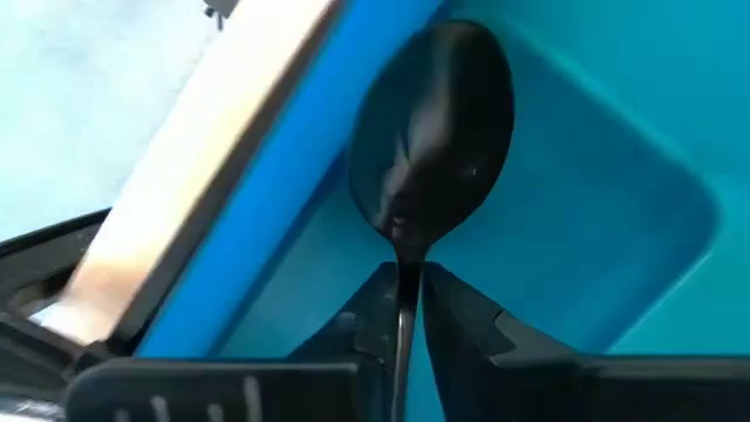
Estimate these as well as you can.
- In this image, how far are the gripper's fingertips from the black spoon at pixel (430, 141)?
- 1.7in
